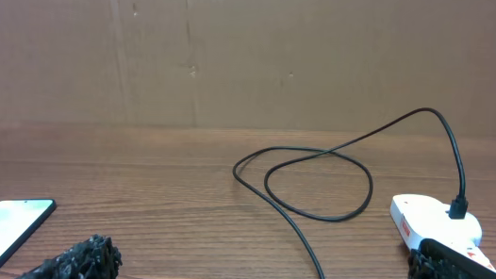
Relative to the gripper, the phone at (x=3, y=227) is on the left.
Along where the gripper points, the separation between its tips and the phone at (x=3, y=227) is 20.4 cm.
